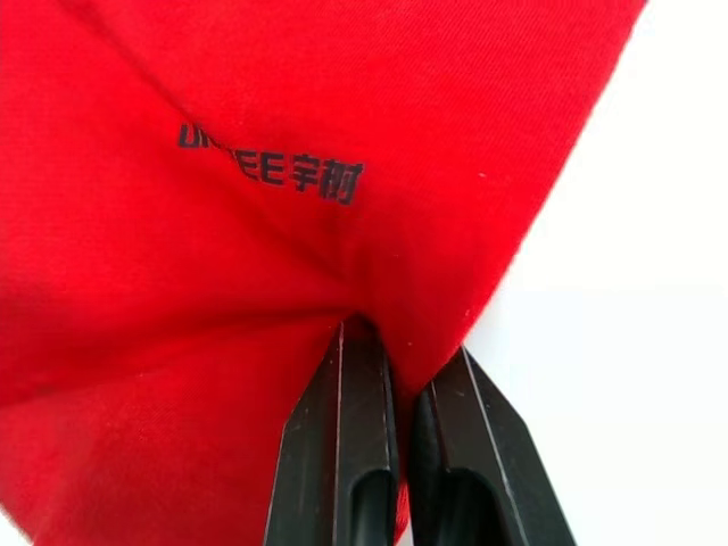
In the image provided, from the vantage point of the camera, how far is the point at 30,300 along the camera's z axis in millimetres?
94

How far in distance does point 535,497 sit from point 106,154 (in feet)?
0.33

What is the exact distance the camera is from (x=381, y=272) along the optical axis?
0.07 m

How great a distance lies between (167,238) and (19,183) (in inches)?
1.29

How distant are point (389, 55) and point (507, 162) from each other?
0.02 meters

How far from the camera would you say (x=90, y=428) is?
9.9 centimetres

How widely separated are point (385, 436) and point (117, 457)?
70 millimetres

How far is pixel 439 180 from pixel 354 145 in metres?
0.01

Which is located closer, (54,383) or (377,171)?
(377,171)

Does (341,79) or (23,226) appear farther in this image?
(23,226)

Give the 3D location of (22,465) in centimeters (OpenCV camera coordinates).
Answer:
(-7.8, 4.5, 10.0)

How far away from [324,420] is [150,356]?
57 millimetres

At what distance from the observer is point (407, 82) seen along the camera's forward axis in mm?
64

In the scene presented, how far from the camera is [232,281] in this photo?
0.300 ft

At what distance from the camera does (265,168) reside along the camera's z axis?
0.08 m

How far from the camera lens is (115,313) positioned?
95mm

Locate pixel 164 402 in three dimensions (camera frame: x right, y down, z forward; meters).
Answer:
(-0.045, 0.030, 0.099)

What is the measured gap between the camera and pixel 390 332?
0.231 feet

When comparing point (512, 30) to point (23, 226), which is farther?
point (23, 226)

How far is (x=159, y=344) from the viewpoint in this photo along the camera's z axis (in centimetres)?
9.9

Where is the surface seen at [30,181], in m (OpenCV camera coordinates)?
(-0.070, -0.018, 0.092)
